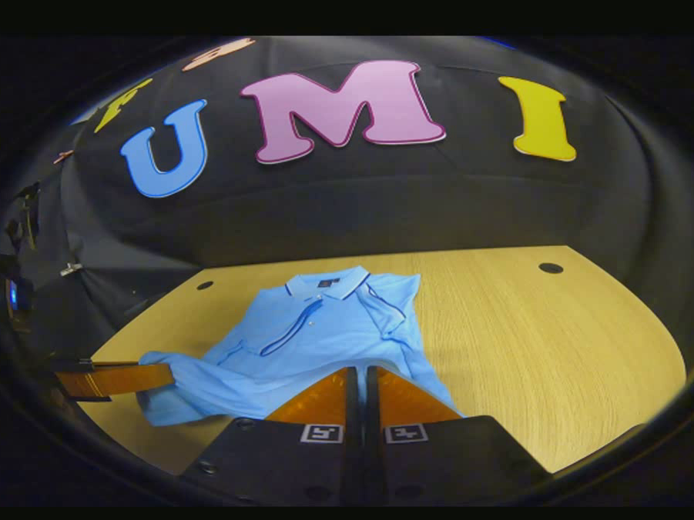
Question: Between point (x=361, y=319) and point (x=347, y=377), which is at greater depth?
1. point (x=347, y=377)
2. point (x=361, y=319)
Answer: 2

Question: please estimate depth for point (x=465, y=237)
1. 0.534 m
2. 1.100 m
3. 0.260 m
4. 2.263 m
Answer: 1

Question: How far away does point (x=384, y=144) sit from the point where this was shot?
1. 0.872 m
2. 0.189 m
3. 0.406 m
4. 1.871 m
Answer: 3

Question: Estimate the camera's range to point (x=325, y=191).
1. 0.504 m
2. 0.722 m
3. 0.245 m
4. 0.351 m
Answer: 1

